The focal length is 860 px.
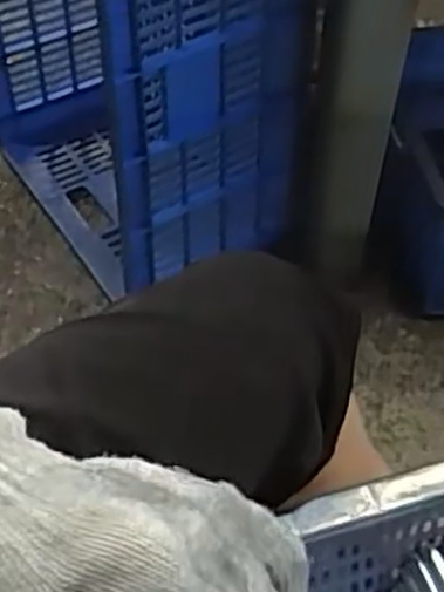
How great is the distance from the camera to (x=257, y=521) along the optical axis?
0.889ft

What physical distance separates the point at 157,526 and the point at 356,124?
0.730 meters

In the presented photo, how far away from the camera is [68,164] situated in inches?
48.03

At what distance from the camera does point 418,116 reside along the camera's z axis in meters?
1.286

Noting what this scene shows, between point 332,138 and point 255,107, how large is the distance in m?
0.088

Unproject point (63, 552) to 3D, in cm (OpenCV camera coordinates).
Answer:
(-4.1, 6.5, 22.6)

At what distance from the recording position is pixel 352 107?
88.5cm

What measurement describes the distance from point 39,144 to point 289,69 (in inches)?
20.48

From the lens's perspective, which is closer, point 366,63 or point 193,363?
point 193,363

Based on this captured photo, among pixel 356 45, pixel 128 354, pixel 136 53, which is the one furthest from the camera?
pixel 356 45

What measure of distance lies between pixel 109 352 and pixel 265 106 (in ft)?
1.788

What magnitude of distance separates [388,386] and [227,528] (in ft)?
2.453

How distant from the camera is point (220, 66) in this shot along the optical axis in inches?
33.04

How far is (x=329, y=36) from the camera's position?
2.741 ft

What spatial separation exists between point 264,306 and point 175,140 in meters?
0.451

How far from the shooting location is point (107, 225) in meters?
1.144

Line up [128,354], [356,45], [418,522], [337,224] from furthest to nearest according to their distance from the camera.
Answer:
[337,224] → [356,45] → [418,522] → [128,354]

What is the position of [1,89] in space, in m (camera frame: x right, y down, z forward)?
(-0.317, -0.296, 1.198)

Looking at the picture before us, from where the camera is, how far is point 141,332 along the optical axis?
0.423m

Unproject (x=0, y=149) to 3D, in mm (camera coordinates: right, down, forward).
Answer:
(-332, -219, 1256)

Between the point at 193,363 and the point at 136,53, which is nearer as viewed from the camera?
the point at 193,363

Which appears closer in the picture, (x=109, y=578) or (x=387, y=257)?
(x=109, y=578)

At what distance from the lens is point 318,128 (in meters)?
0.917
